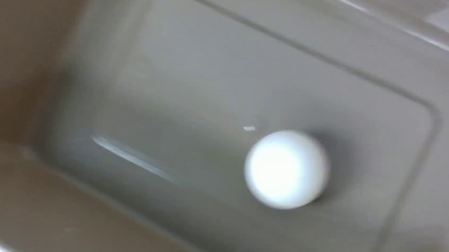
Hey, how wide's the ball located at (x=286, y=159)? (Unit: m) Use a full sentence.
Measured across, the ball located at (x=286, y=159) comes to 0.041 m.

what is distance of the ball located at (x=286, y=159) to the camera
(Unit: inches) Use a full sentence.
The distance between the lens and the ball located at (x=286, y=159) is 9.0 in.

